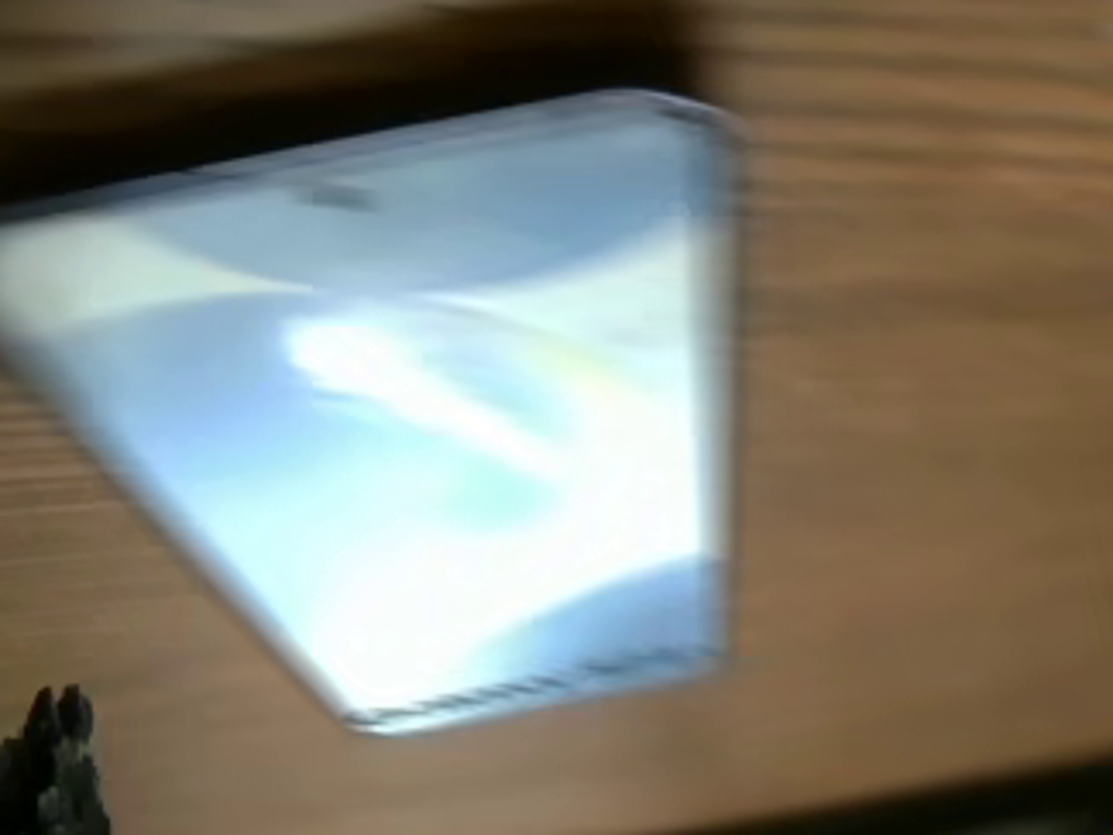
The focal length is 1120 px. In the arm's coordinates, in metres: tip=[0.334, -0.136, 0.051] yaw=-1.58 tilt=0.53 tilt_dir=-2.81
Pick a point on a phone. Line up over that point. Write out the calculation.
Phone: pixel (362, 338)
Where the gripper would land: (547, 314)
Error right in the image ≈ -0.020 m
Error up in the image ≈ 0.000 m
Image right, in the arm's axes = (cos(yaw), sin(yaw)) = (cos(-1.58), sin(-1.58)) = (-0.009, -1.000)
Image up, in the arm's axes = (-sin(yaw), cos(yaw)) = (1.000, -0.009)
Move = error right * image right + error up * image up = -0.020 * (-0.009, -1.000) + 0.000 * (1.000, -0.009) = (0.000, 0.020) m
New position = tip + move = (0.334, -0.136) + (0.000, 0.020) = (0.334, -0.116) m
Distance to move = sqrt(0.000^2 + 0.020^2) = 0.02000 m
Lined up already (within 0.02 m)? 0.02000 >= 0.02, so no
